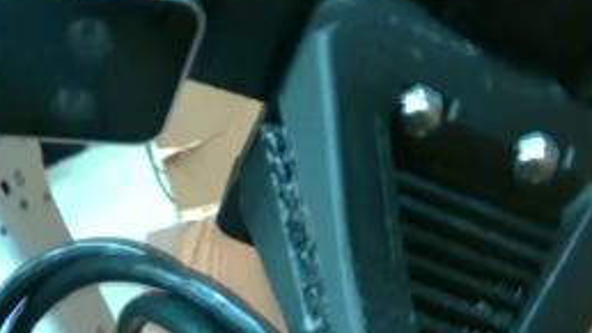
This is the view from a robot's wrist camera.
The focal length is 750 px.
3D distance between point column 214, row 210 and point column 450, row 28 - 933 mm
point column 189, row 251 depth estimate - 965 mm
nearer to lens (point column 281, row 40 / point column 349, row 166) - point column 349, row 166
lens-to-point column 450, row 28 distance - 133 mm
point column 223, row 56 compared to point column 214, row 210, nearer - point column 223, row 56
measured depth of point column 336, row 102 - 118 mm
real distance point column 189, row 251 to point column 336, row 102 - 868 mm
